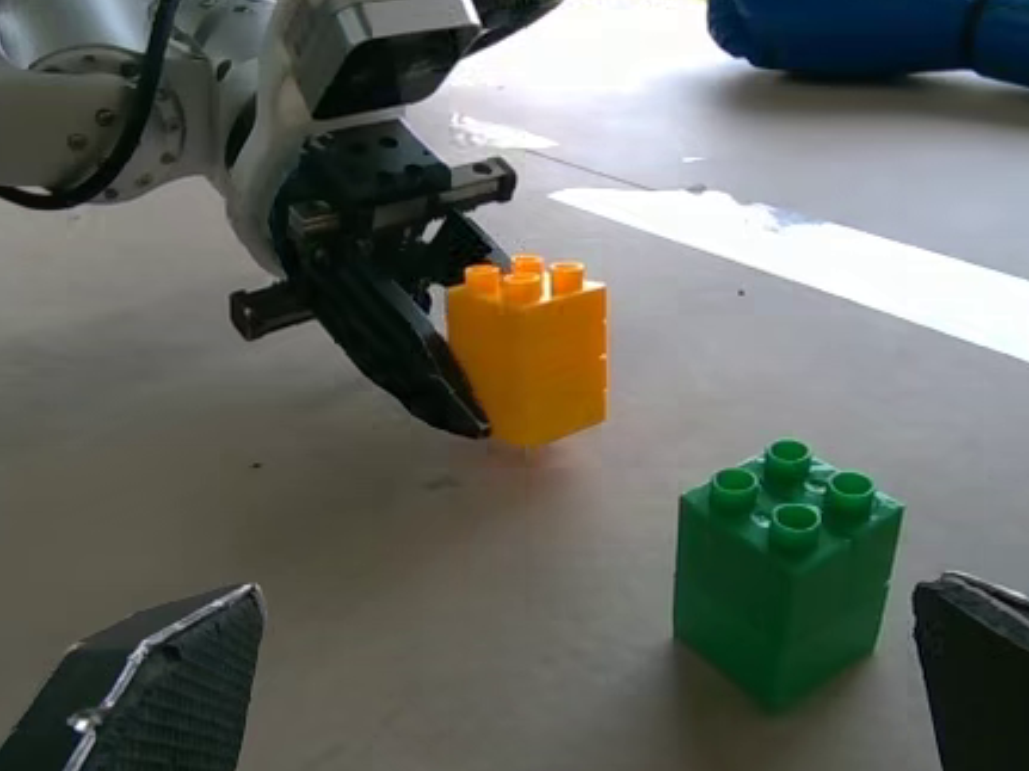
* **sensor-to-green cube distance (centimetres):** 17.0
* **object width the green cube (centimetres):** 4.2
